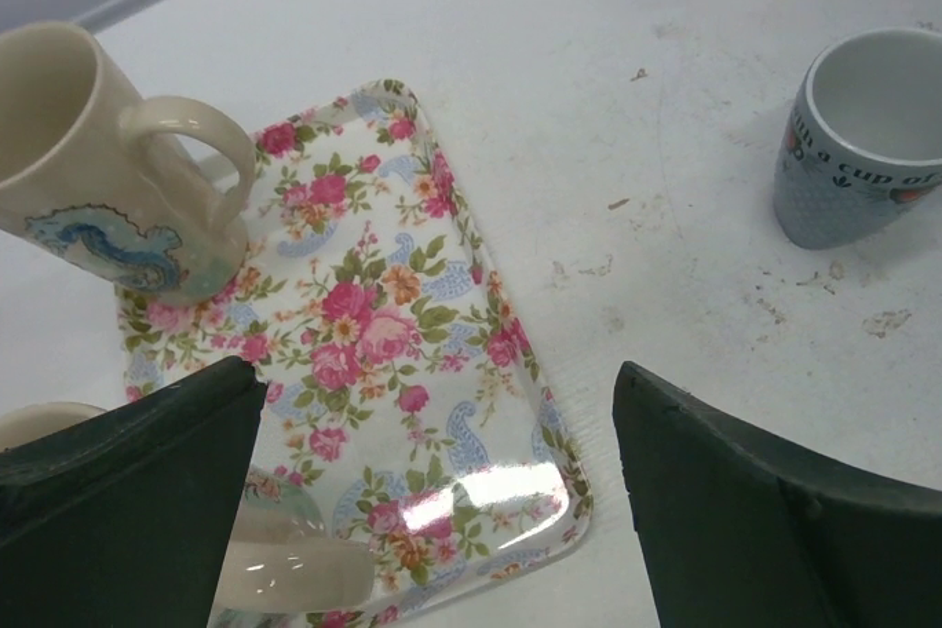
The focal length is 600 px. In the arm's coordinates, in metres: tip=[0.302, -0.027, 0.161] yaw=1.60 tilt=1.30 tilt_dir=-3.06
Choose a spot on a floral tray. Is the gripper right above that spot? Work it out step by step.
Floral tray: at (412, 427)
Where the gripper would land: (500, 465)
Gap right in the image ≈ -0.044 m
Gap up in the image ≈ 0.019 m
Image right, in the arm's axes = (cos(yaw), sin(yaw)) = (cos(1.60), sin(1.60)) = (-0.029, 1.000)
Image up, in the arm's axes = (-sin(yaw), cos(yaw)) = (-1.000, -0.029)
Move = gap right × image right + gap up × image up = -0.044 × (-0.029, 1.000) + 0.019 × (-1.000, -0.029) = (-0.018, -0.045) m
Goal = tip + move = (0.302, -0.027) + (-0.018, -0.045) = (0.284, -0.072) m
Distance to move = √((-0.018)² + (-0.045)²) = 0.048 m
Lined up (within 0.02 m)? 0.048 ≥ 0.02, so no
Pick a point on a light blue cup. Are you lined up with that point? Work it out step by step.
Light blue cup: at (906, 110)
Where the gripper would land: (500, 465)
Gap right in the image ≈ 0.189 m
Gap up in the image ≈ 0.140 m
Image right, in the arm's axes = (cos(yaw), sin(yaw)) = (cos(1.60), sin(1.60)) = (-0.029, 1.000)
Image up, in the arm's axes = (-sin(yaw), cos(yaw)) = (-1.000, -0.029)
Move = gap right × image right + gap up × image up = 0.189 × (-0.029, 1.000) + 0.140 × (-1.000, -0.029) = (-0.145, 0.185) m
Goal = tip + move = (0.302, -0.027) + (-0.145, 0.185) = (0.157, 0.158) m
Distance to move = √((-0.145)² + 0.185²) = 0.235 m
Lined up (within 0.02 m)? 0.235 ≥ 0.02, so no
